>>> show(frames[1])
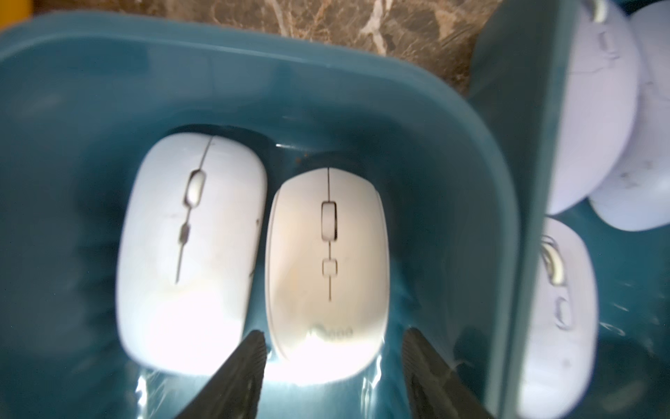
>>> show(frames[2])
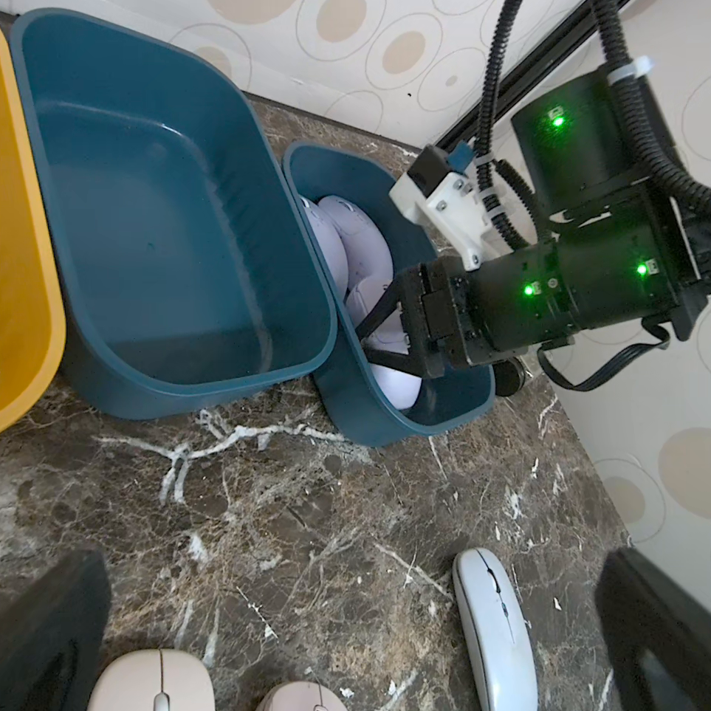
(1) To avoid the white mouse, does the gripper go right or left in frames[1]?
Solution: right
